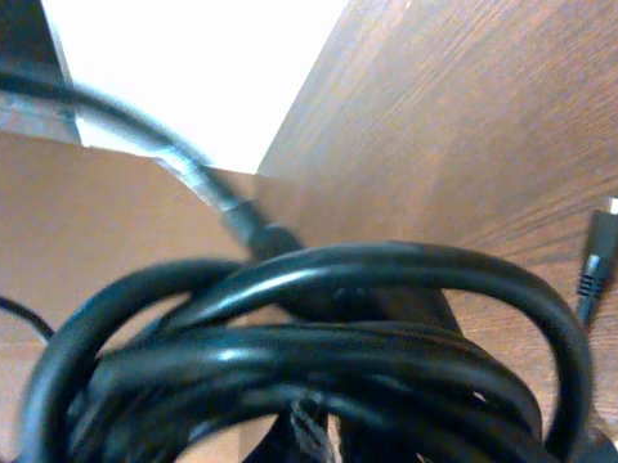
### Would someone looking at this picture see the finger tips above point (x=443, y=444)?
yes

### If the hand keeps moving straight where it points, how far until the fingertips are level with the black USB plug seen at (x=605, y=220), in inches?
roughly 4.0 inches

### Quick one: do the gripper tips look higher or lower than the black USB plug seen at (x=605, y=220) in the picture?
lower

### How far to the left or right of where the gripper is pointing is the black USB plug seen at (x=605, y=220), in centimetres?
right by 12.0 centimetres

